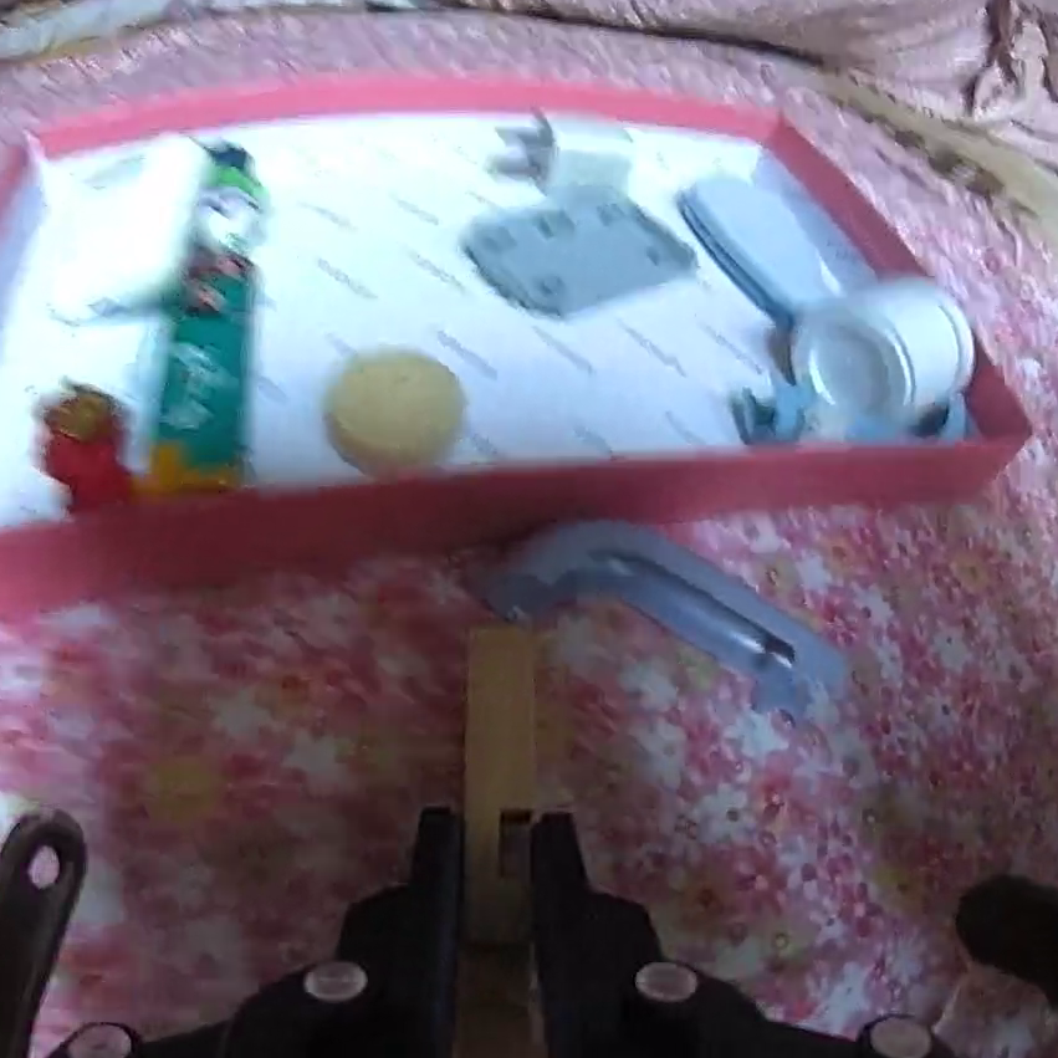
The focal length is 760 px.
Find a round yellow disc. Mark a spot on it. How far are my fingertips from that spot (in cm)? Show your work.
Where the fingertips would meet: pixel (485, 839), depth ≈ 13.1 cm
Round yellow disc: pixel (394, 405), depth ≈ 15.9 cm
Ahead = object depth - fingertip depth = 15.9 - 13.1 = 2.8 cm
Right of the fingertips ≈ -2.0 cm
Down from the fingertips ≈ -8.6 cm
Total distance = √(ahead² + right² + down²) = √(2.8² + (-2.0)² + (-8.6)²) = 9.3 cm
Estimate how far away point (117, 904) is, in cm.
11.8
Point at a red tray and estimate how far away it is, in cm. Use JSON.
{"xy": [469, 524], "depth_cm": 14.9}
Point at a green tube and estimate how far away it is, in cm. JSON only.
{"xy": [208, 337], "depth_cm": 16.1}
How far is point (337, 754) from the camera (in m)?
0.137
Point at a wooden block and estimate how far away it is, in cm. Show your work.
Pixel: (500, 772)
Edge pixels: (462, 783), (539, 786)
Span in the image = √((539 - 462)² + (786 - 783)²) = 77 px
Physical span ≈ 1.3 cm
Distance = focal length × physical span / span in the image = 760 × 1.3 / 77 = 12.8 cm
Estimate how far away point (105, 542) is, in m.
0.123
